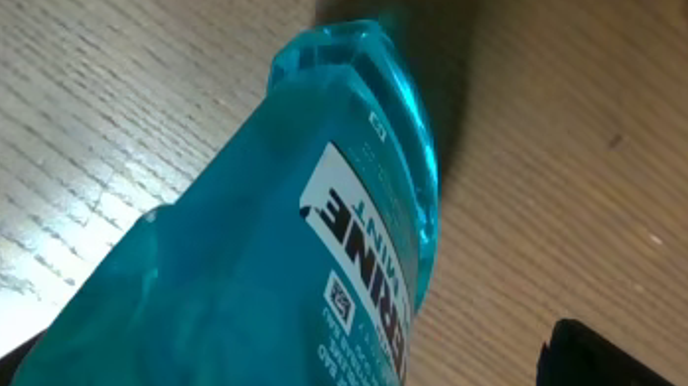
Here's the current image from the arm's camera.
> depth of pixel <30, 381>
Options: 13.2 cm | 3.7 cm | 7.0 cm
7.0 cm
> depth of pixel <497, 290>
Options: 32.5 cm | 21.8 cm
21.8 cm
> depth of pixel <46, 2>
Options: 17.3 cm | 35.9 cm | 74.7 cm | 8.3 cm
17.3 cm
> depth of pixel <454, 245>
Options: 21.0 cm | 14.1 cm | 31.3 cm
21.0 cm
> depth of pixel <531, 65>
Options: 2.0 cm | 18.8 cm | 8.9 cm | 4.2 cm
18.8 cm
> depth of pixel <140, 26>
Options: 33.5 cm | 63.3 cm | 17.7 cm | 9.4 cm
17.7 cm
